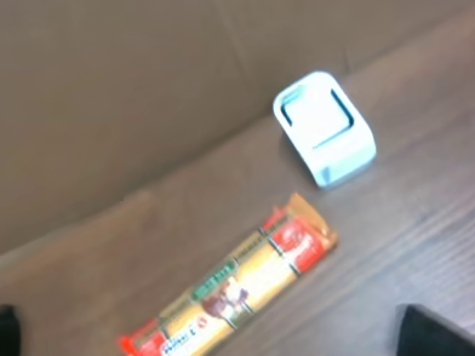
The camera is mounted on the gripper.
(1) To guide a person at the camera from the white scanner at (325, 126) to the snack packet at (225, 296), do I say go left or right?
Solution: Left.
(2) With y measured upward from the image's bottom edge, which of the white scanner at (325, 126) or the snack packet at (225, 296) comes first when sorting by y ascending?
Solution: The snack packet.
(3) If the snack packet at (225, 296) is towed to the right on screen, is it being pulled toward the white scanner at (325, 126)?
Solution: Yes.
